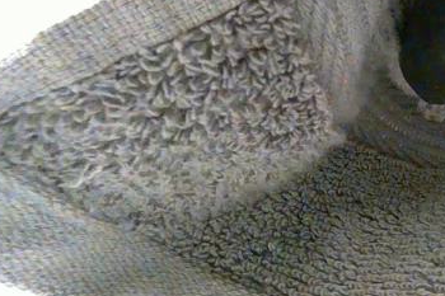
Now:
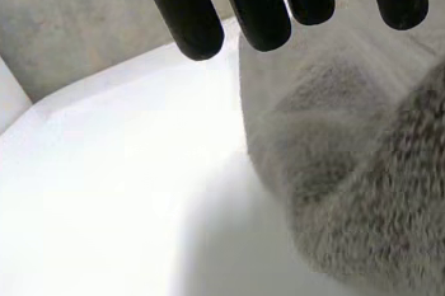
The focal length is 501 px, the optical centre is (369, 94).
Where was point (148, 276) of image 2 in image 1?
out of view
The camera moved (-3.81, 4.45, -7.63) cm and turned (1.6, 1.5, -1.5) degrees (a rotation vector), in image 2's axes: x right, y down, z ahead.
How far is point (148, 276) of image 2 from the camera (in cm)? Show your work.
In image 1: out of view, so can't triangulate
Estimated depth ≈ 25.5 cm
